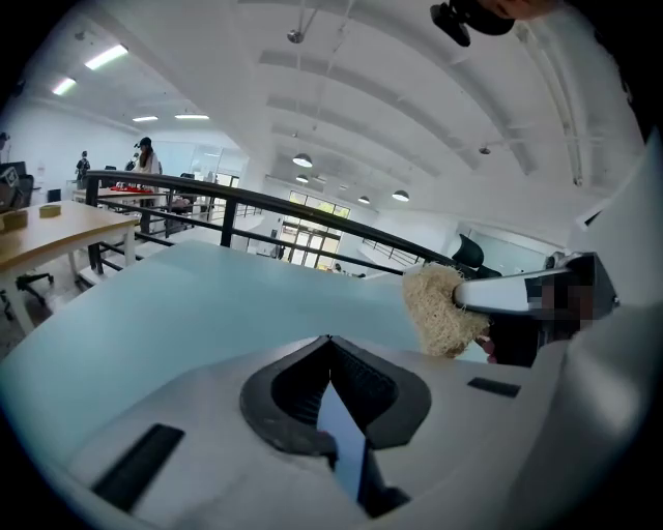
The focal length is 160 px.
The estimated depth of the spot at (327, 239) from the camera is 6.92 m.
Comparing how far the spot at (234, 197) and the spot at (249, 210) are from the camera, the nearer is the spot at (234, 197).
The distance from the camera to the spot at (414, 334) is 0.41 m.
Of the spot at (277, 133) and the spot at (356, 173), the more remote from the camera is the spot at (356, 173).
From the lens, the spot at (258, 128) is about 3.37 m away.
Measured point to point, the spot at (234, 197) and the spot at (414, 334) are 0.99 m apart.
